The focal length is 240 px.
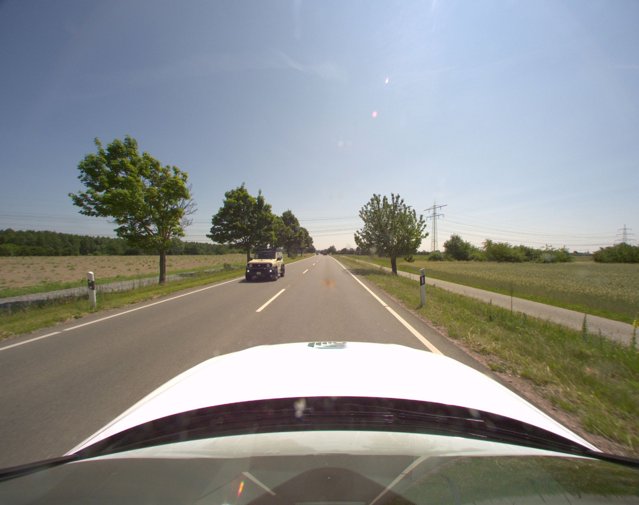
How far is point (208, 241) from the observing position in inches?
1011

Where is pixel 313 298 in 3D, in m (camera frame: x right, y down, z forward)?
(-0.35, 1.55, 7.87)

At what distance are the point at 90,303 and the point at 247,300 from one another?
524 centimetres

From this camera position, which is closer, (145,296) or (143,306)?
(143,306)

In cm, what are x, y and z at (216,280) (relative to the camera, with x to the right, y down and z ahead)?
(-600, 163, 1331)

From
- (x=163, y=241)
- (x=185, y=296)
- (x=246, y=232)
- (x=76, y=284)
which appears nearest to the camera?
(x=185, y=296)

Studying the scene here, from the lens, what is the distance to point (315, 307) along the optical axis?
261 inches

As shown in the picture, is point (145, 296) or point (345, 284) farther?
point (345, 284)

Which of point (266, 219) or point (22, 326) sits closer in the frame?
point (22, 326)

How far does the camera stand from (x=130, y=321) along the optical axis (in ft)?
18.1

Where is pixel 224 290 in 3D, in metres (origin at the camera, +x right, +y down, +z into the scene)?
(-4.17, 1.61, 10.04)

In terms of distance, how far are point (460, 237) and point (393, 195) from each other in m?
35.1

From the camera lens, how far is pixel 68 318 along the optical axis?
18.8 feet

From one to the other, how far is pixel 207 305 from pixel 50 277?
1059 inches

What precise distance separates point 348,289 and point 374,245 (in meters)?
10.8

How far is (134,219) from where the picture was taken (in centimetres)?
1235

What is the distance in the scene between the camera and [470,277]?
2086 centimetres

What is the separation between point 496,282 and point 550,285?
3978 millimetres

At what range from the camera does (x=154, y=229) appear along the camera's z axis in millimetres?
14861

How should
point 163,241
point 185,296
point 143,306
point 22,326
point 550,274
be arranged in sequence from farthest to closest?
point 550,274
point 163,241
point 185,296
point 143,306
point 22,326

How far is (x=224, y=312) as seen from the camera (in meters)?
6.30

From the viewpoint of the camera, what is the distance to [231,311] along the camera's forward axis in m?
6.36

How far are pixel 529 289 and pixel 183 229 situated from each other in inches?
828
